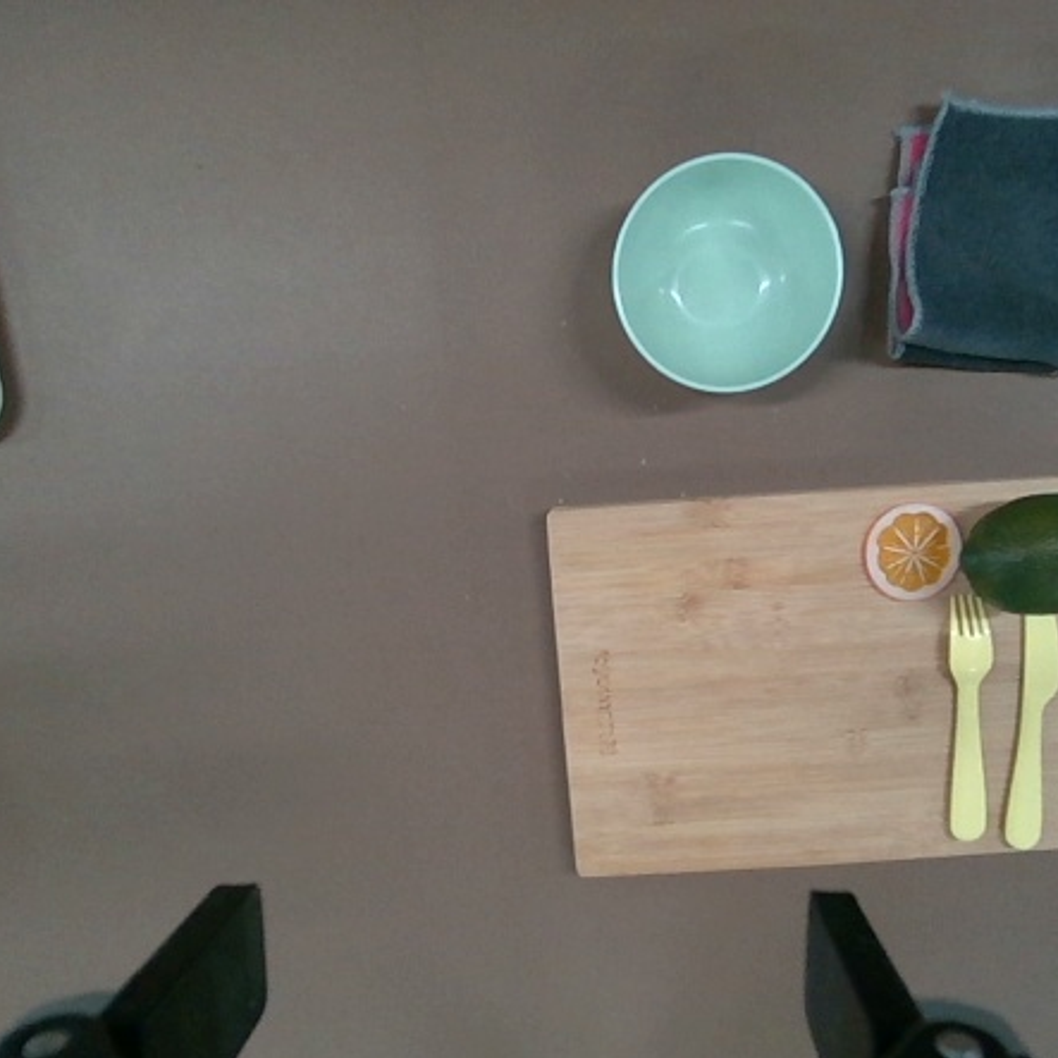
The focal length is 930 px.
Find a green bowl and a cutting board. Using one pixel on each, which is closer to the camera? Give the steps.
Green bowl: pixel (729, 256), depth ≈ 51.4 cm
Cutting board: pixel (760, 705), depth ≈ 56.9 cm
Comparison: 51.4 < 56.9
Closer: green bowl
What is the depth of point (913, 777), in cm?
57.8
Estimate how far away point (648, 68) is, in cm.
51.1
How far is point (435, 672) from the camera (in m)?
0.582
